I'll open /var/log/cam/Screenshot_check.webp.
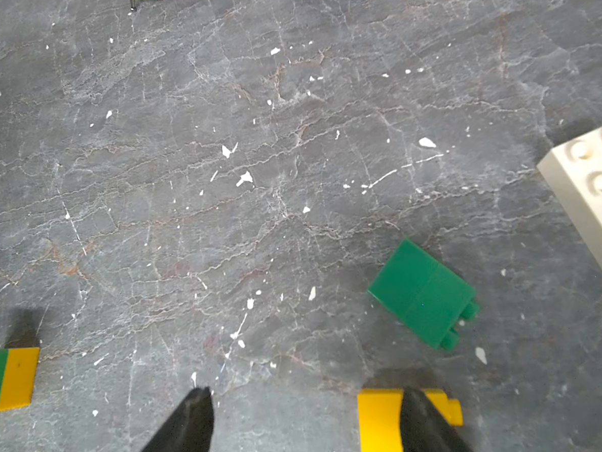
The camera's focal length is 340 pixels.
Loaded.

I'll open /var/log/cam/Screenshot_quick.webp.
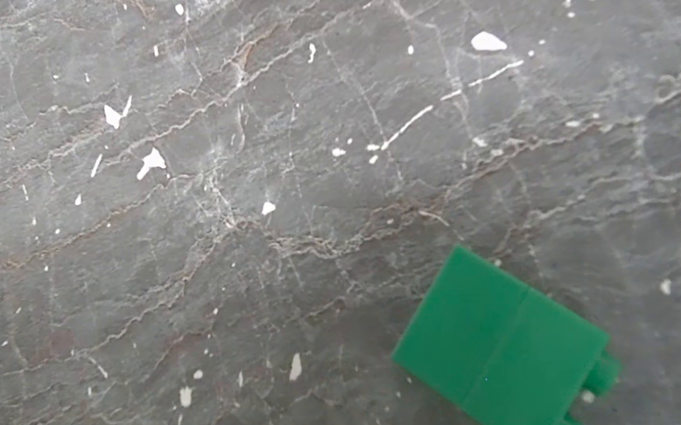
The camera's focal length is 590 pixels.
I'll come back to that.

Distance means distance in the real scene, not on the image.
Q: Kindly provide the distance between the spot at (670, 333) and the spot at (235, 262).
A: 0.115 meters
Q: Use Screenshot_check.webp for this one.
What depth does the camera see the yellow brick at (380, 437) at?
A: 0.150 meters
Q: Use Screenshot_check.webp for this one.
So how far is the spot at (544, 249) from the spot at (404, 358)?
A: 0.084 meters
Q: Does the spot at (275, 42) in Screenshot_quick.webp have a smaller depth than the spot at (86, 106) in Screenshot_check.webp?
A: yes
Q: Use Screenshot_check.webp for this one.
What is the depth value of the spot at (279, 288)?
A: 0.194 meters
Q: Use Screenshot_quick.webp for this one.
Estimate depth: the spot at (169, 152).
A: 0.192 meters
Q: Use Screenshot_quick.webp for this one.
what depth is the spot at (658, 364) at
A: 0.145 meters
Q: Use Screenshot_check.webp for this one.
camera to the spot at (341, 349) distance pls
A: 0.177 meters
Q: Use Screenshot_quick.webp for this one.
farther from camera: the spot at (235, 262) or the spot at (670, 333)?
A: the spot at (235, 262)
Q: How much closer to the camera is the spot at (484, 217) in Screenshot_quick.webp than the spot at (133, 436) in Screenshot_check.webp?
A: 0.036 meters
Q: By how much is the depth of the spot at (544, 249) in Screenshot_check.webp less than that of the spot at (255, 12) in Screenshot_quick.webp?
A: 0.030 meters
